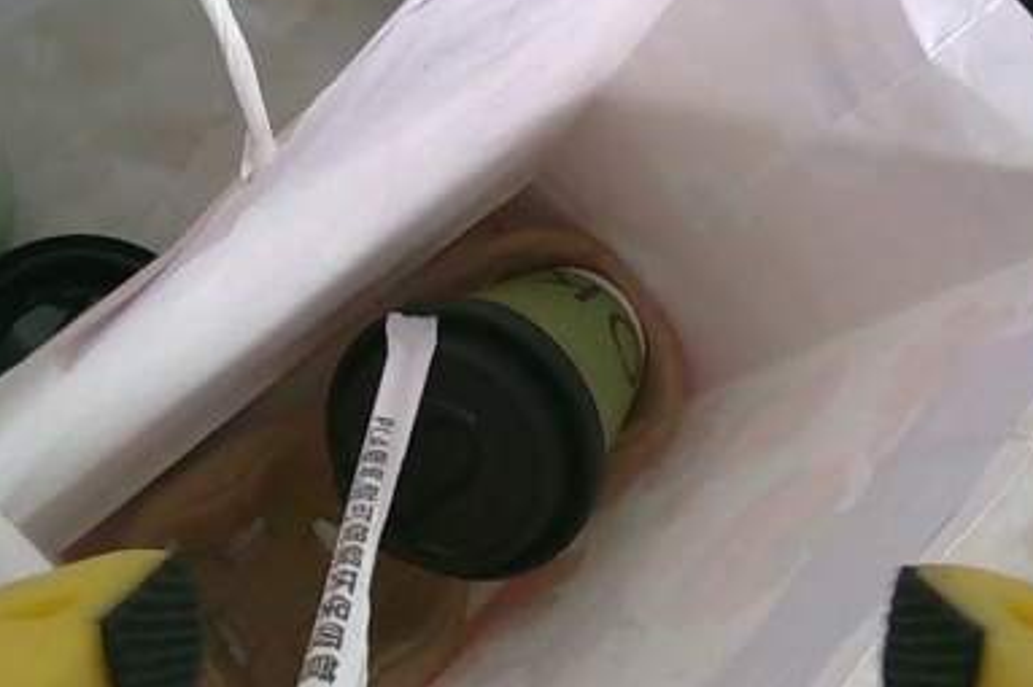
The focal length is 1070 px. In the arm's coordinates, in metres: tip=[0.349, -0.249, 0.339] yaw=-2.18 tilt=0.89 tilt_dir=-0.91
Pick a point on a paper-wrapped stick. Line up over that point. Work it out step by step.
Paper-wrapped stick: at (351, 583)
Spot straight below the gripper: (345, 627)
Error right in the picture ≈ 0.002 m
Error up in the picture ≈ 0.008 m
Picture right, in the arm's axes = (cos(yaw), sin(yaw)) = (cos(-2.18), sin(-2.18)) = (-0.572, -0.820)
Picture up, in the arm's axes = (-sin(yaw), cos(yaw)) = (0.820, -0.572)
Move = error right * picture right + error up * picture up = 0.002 * (-0.572, -0.820) + 0.008 * (0.820, -0.572) = (0.005, -0.006) m
New position = tip + move = (0.349, -0.249) + (0.005, -0.006) = (0.354, -0.255) m
Length of the move = sqrt(0.005^2 + (-0.006)^2) = 0.008 m
Lined up to begin with (within 0.02 m)? 0.008 < 0.02, so yes
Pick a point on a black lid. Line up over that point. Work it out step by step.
Black lid: at (20, 313)
Spot straight below the gripper: (345, 627)
Error right in the picture ≈ -0.085 m
Error up in the picture ≈ 0.104 m
Picture right, in the arm's axes = (cos(yaw), sin(yaw)) = (cos(-2.18), sin(-2.18)) = (-0.572, -0.820)
Picture up, in the arm's axes = (-sin(yaw), cos(yaw)) = (0.820, -0.572)
Move = error right * picture right + error up * picture up = -0.085 * (-0.572, -0.820) + 0.104 * (0.820, -0.572) = (0.134, 0.010) m
New position = tip + move = (0.349, -0.249) + (0.134, 0.010) = (0.483, -0.239) m
Length of the move = sqrt(0.134^2 + 0.010^2) = 0.134 m
Lined up to begin with (within 0.02 m)? 0.134 >= 0.02, so no
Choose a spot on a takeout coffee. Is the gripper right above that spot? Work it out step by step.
Takeout coffee: at (489, 429)
Spot straight below the gripper: (345, 627)
Error right in the picture ≈ 0.056 m
Error up in the picture ≈ 0.056 m
Picture right, in the arm's axes = (cos(yaw), sin(yaw)) = (cos(-2.18), sin(-2.18)) = (-0.572, -0.820)
Picture up, in the arm's axes = (-sin(yaw), cos(yaw)) = (0.820, -0.572)
Move = error right * picture right + error up * picture up = 0.056 * (-0.572, -0.820) + 0.056 * (0.820, -0.572) = (0.014, -0.078) m
New position = tip + move = (0.349, -0.249) + (0.014, -0.078) = (0.363, -0.327) m
Length of the move = sqrt(0.014^2 + (-0.078)^2) = 0.079 m
Lined up (within 0.02 m)? 0.079 >= 0.02, so no
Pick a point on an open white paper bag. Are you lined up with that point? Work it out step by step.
Open white paper bag: at (823, 192)
Spot straight below the gripper: (345, 627)
Error right in the picture ≈ 0.133 m
Error up in the picture ≈ 0.116 m
Picture right, in the arm's axes = (cos(yaw), sin(yaw)) = (cos(-2.18), sin(-2.18)) = (-0.572, -0.820)
Picture up, in the arm's axes = (-sin(yaw), cos(yaw)) = (0.820, -0.572)
Move = error right * picture right + error up * picture up = 0.133 * (-0.572, -0.820) + 0.116 * (0.820, -0.572) = (0.019, -0.175) m
New position = tip + move = (0.349, -0.249) + (0.019, -0.175) = (0.368, -0.424) m
Length of the move = sqrt(0.019^2 + (-0.175)^2) = 0.176 m
Lined up (within 0.02 m)? 0.176 >= 0.02, so no
